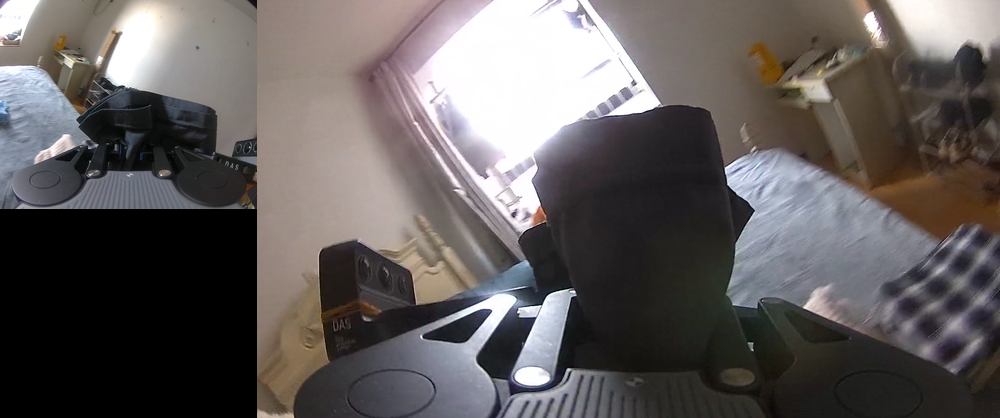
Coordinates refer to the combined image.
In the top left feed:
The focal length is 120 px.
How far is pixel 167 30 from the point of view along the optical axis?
1221 mm

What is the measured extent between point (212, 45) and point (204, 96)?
648 millimetres

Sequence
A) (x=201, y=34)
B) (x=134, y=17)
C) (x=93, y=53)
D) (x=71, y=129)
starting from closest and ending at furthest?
(x=71, y=129)
(x=201, y=34)
(x=134, y=17)
(x=93, y=53)

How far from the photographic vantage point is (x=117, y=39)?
61.62 inches

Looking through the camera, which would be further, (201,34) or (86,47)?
(86,47)

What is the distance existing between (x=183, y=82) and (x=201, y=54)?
0.423 metres

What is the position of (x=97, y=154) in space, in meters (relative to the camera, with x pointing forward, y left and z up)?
(0.083, 0.023, -0.033)

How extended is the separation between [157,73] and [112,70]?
0.667 m

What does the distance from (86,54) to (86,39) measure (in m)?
0.314

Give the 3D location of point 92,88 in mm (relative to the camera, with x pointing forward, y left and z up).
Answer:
(1780, 576, 340)

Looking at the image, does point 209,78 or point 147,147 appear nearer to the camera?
point 147,147

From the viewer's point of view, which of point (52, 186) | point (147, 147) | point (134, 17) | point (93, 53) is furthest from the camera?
point (93, 53)

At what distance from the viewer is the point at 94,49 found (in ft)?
5.844

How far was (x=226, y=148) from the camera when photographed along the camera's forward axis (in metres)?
1.088

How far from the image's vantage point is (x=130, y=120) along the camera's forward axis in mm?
104

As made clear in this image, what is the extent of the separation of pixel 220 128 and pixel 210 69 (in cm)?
71.1

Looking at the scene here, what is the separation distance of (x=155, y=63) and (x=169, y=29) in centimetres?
52.9

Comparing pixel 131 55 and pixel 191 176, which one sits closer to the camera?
pixel 191 176

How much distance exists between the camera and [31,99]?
27.30 inches

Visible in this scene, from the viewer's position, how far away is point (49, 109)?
2.440ft

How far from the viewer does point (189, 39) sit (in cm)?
111.9

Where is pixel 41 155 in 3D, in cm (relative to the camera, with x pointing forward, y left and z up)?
(36.6, 35.9, -18.4)

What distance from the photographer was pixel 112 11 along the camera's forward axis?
1521 mm
